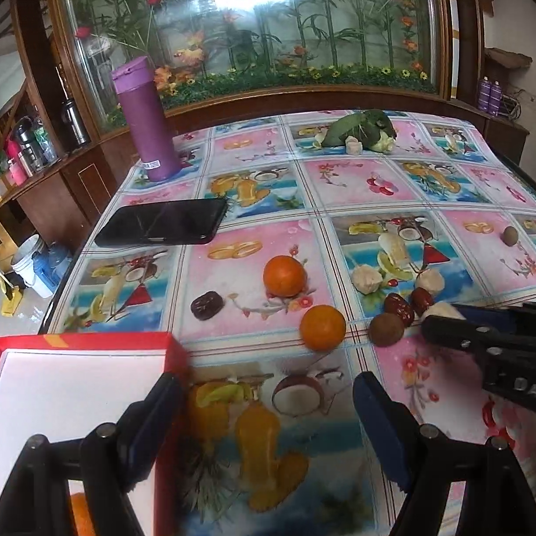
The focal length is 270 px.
Query: The orange at (322, 326) is not as close as the black phone to which side edge of the photo, right or left?
Result: left
Query: If this picture were rotated 90 degrees clockwise, which of the black phone or the orange at (322, 326) would be further left?
Result: the orange
Query: Would pushing the orange at (322, 326) toward the black phone send it rightward in this image?
Result: no
Query: If this photo were printed on thin paper, held up to a light and viewed from the back, on which side would the purple flask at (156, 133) be: left or right?
Result: right
Query: Which of the orange at (322, 326) or the purple flask could a straight wire from the camera reach using the shorter length?
Result: the orange
Query: Scanning the photo from top to bottom, which of the orange at (322, 326) or the black phone would you reach first?
Result: the black phone
